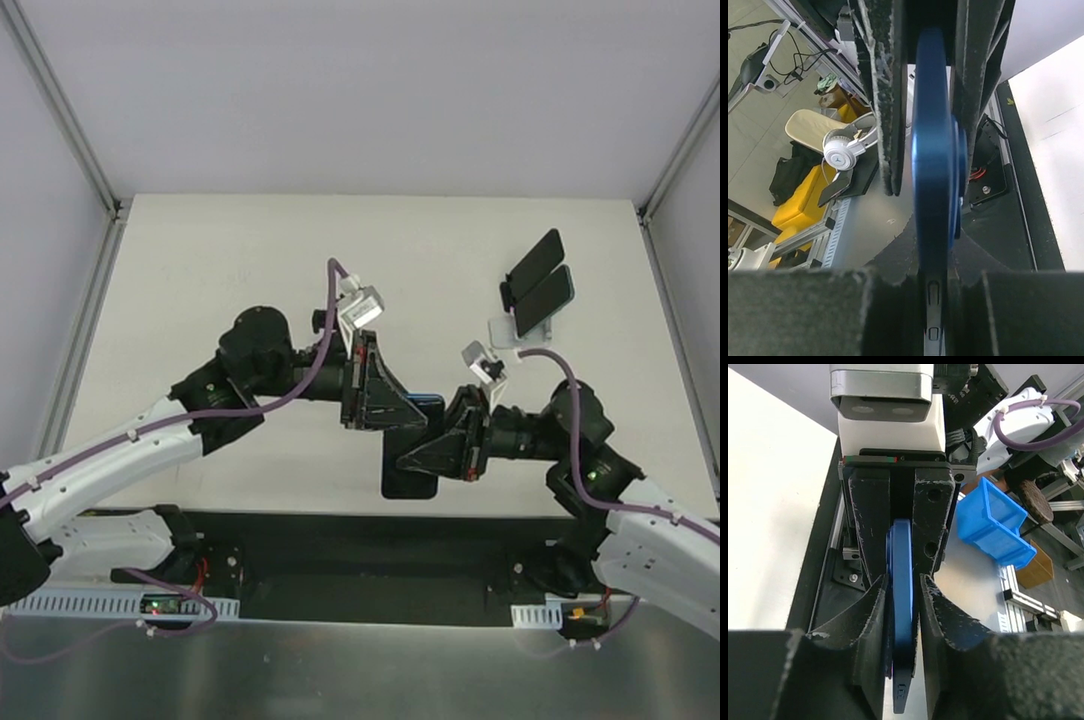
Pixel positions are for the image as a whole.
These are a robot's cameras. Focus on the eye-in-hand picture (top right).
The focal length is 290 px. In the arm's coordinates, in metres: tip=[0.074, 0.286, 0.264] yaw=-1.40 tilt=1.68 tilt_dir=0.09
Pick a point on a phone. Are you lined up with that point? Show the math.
Phone: pixel (934, 171)
Spot straight below the gripper: (1083, 347)
Error right in the picture ≈ 0.047 m (measured parallel to the ground, though from here the point appears left of the landing spot)
Error up in the picture ≈ -0.055 m (measured parallel to the ground, though from here the point appears above the landing spot)
Picture right, in the arm's axes = (cos(yaw), sin(yaw)) = (cos(-1.40), sin(-1.40)) = (0.170, -0.985)
Picture up, in the arm's axes = (-sin(yaw), cos(yaw)) = (0.985, 0.170)
Move = error right * picture right + error up * picture up = 0.047 * (0.170, -0.985) + (-0.055) * (0.985, 0.170) = (-0.046, -0.056) m
Target = tip + move = (0.074, 0.286) + (-0.046, -0.056) = (0.028, 0.230) m
Length of the move = sqrt((-0.046)^2 + (-0.056)^2) = 0.072 m
Lined up (within 0.02 m)? 0.072 >= 0.02, so no
